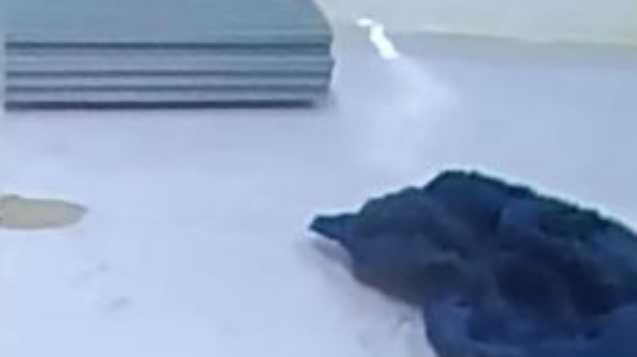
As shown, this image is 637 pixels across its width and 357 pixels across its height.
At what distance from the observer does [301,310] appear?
1.268 ft

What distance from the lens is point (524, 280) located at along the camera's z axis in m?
0.400

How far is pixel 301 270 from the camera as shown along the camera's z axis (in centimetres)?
40.3

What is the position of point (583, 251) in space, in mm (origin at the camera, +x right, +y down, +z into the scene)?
(78, 22, 406)

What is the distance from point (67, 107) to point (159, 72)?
3.5 cm

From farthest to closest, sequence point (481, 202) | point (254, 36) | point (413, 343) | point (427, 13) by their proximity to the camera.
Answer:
1. point (427, 13)
2. point (254, 36)
3. point (481, 202)
4. point (413, 343)

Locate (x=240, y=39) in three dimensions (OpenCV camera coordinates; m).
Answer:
(-0.028, -0.049, 0.482)

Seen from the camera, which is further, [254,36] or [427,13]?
[427,13]

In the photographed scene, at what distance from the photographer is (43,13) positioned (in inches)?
18.76

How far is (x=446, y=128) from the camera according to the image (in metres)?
0.511

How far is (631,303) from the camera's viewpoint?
15.20 inches

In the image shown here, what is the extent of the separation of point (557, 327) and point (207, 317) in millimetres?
98

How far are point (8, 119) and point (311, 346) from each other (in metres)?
0.149

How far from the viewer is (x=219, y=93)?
485mm

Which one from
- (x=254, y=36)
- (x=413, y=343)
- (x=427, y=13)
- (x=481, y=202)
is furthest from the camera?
(x=427, y=13)

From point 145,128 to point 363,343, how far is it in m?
0.133

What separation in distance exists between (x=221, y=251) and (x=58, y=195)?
55 mm

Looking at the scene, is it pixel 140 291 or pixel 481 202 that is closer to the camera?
pixel 140 291

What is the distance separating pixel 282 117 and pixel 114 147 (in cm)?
6.9

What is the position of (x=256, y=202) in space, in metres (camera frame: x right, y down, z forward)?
(-0.020, 0.008, 0.438)

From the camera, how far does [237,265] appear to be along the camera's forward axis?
0.406 meters

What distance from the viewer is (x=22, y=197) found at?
0.417 metres

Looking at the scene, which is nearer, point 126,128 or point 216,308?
point 216,308
